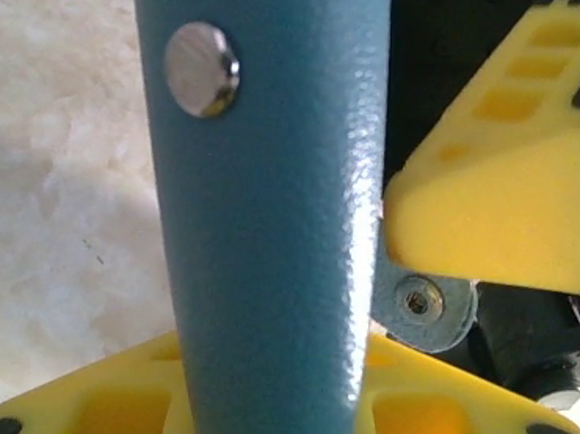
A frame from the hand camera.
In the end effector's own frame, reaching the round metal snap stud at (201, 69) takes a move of 0.5 centimeters to the left, 5.6 centimeters up and 2.6 centimeters back.
